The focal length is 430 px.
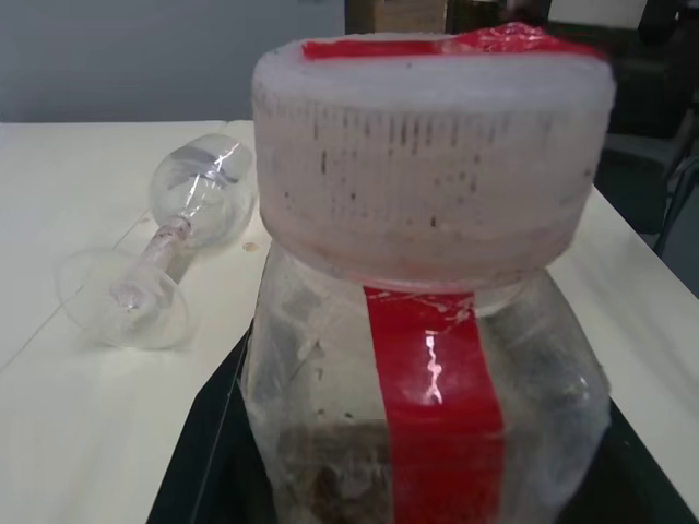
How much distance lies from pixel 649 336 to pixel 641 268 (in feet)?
0.24

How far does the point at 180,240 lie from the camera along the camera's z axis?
295 millimetres

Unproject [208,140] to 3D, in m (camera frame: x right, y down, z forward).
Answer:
(-0.108, -0.093, 0.326)

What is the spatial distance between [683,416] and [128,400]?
0.899ft

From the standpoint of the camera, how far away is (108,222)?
0.36 metres

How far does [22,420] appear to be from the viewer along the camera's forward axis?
8.20 inches

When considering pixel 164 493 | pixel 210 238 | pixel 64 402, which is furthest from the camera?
pixel 210 238

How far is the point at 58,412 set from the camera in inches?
8.35

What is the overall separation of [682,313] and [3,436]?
37.6 centimetres

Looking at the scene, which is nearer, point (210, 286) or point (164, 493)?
point (164, 493)

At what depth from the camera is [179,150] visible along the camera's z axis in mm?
314

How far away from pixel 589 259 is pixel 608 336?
0.08m

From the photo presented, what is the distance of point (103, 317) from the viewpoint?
25.6 cm

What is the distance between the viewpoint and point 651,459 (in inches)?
2.50

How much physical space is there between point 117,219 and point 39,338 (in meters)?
0.14

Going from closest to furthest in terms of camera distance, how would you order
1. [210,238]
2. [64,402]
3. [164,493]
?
[164,493]
[64,402]
[210,238]

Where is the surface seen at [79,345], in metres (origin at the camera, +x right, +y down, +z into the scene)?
(-0.156, 0.047, 0.245)

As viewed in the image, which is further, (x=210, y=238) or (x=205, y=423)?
(x=210, y=238)

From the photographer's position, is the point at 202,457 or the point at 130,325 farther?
the point at 130,325

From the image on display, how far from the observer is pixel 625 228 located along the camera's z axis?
345 millimetres

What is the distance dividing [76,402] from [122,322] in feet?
0.17

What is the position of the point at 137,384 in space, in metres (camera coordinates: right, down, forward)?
(-0.112, 0.064, 0.224)

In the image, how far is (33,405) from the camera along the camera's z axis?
0.21 meters
